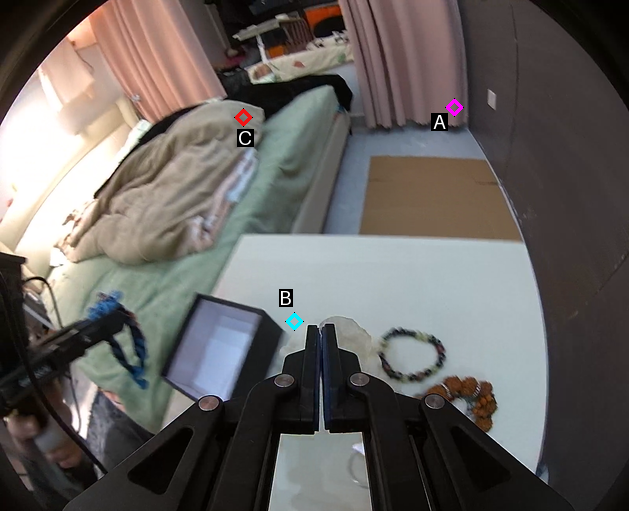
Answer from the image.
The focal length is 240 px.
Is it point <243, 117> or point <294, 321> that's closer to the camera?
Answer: Point <294, 321>
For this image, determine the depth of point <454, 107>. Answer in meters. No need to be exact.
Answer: 1.06 m
